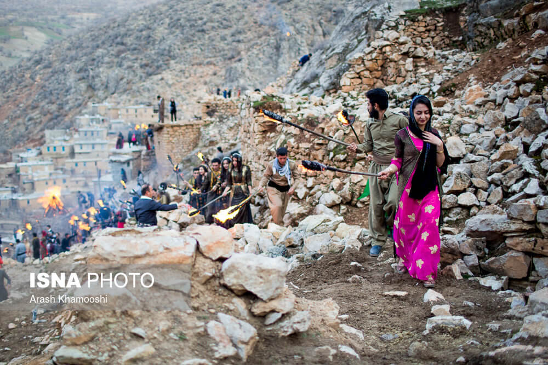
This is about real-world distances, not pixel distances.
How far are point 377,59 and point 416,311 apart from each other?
8.82 meters

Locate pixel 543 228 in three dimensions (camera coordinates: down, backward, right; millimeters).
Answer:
(407, -3629, 2384)

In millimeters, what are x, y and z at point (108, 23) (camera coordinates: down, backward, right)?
(-21679, -55844, -22536)

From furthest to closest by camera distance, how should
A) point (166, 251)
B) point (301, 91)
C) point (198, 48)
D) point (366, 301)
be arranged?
point (198, 48), point (301, 91), point (366, 301), point (166, 251)

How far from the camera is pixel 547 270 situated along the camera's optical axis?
141 inches

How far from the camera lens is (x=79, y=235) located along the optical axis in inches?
714

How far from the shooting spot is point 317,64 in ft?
44.3

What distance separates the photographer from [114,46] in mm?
49344

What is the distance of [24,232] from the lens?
81.6ft

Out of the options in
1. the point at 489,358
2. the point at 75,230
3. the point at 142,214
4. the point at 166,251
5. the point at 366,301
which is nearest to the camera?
the point at 489,358

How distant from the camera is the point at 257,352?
2521 mm

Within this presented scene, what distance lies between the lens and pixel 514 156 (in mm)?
5035

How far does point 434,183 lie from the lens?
12.6 feet

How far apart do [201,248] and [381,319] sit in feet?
5.11

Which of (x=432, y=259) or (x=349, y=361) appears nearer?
(x=349, y=361)

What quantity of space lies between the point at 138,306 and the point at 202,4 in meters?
56.8

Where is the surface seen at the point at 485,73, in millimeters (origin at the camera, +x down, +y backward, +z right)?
(-2123, -7996, 4123)

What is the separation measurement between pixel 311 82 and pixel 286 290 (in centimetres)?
1086

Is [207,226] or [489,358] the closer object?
[489,358]

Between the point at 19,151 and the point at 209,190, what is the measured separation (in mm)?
39742

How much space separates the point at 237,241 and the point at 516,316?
4175mm

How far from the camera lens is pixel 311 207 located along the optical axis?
24.4ft
